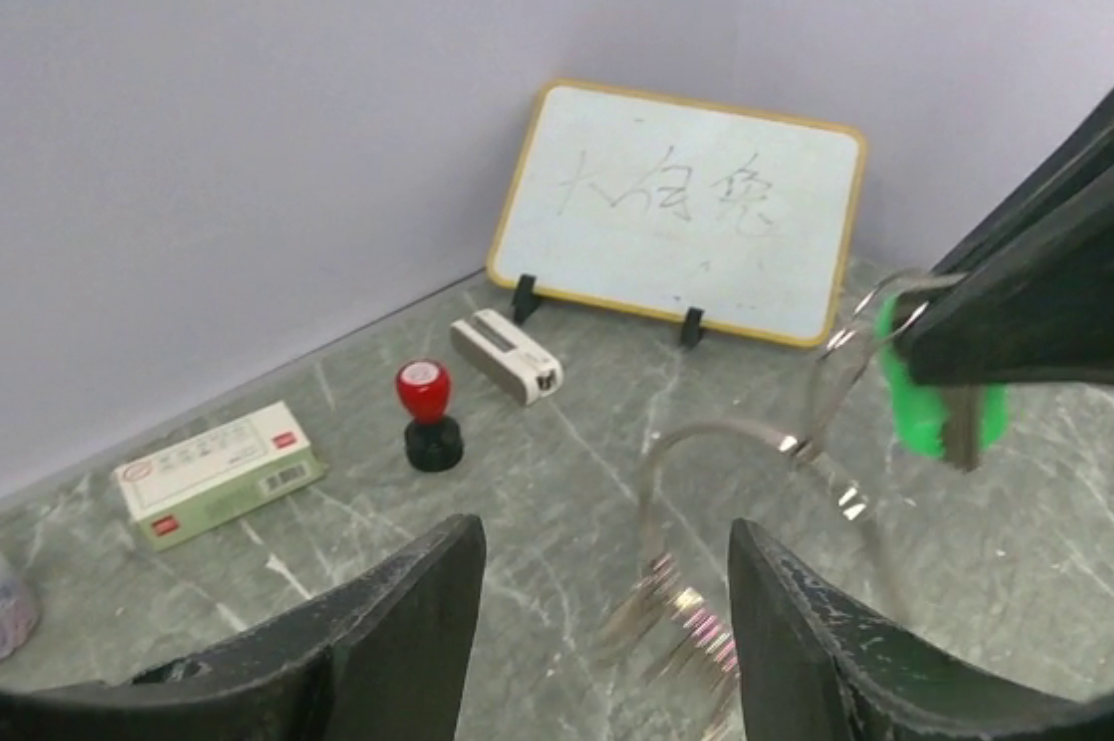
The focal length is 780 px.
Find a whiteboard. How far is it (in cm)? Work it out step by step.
Location: (658, 206)
Edge pixels: (515, 175), (849, 242)
Apparent span = sqrt((849 - 515)**2 + (242 - 175)**2) = 341 px
Physical span ~ 29.9 cm
Distance = focal length * physical span / apparent span = 780 * 29.9 / 341 = 68.4 cm
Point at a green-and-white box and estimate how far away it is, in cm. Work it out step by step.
Location: (220, 475)
Edge pixels: (204, 435), (237, 514)
Apparent span = sqrt((237 - 204)**2 + (514 - 435)**2) = 86 px
Physical span ~ 5.7 cm
Distance = focal length * physical span / apparent span = 780 * 5.7 / 86 = 51.7 cm
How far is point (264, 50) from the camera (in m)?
0.519
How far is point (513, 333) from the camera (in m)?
0.626
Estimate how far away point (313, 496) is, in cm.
53.0
